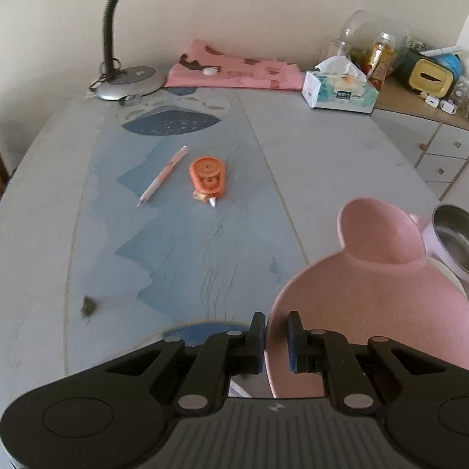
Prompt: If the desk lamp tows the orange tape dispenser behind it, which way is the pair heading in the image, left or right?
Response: Left.

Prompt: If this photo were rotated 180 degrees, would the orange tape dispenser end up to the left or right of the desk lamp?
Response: Left.

